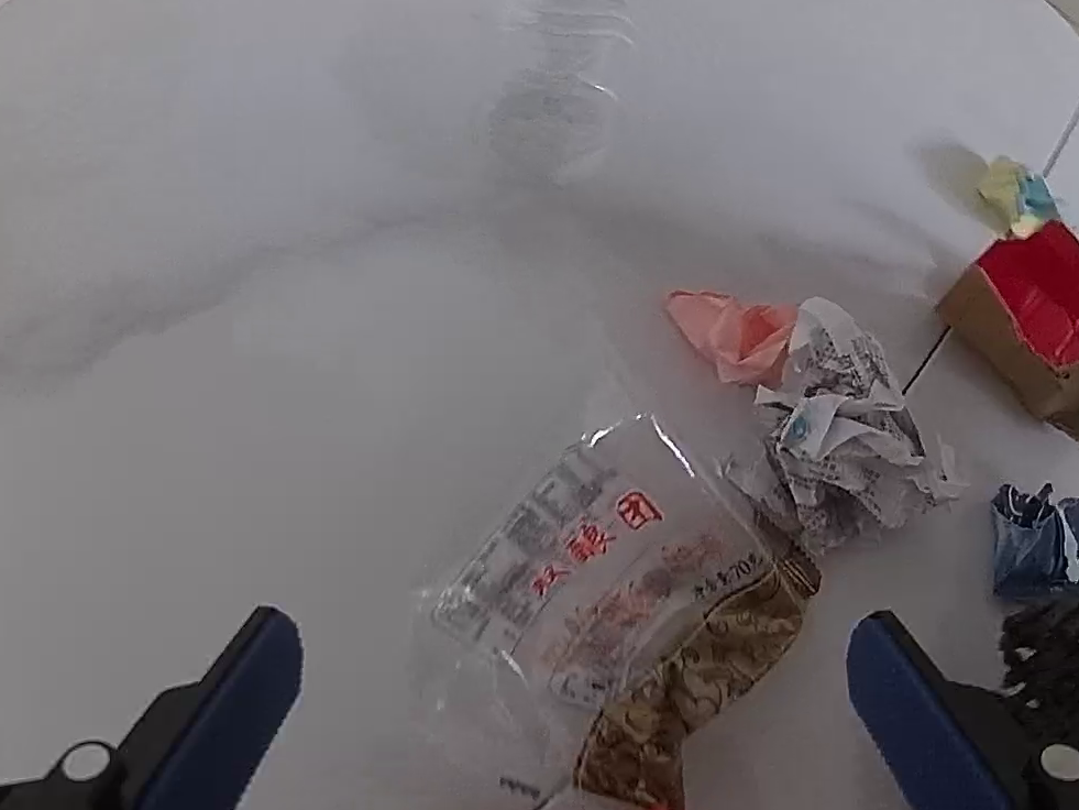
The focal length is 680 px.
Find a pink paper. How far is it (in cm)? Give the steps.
Position in the image: (735, 335)
Opposite edges: (719, 379), (733, 298)
Span in pixels = √((733 − 719)² + (379 − 298)²) = 82 px
Real span ≈ 2.4 cm
Distance = focal length × real span / span in pixels = 680 × 2.4 / 82 = 19.9 cm
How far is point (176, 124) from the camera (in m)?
0.232
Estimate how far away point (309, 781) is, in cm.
15.0
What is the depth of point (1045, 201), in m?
0.217
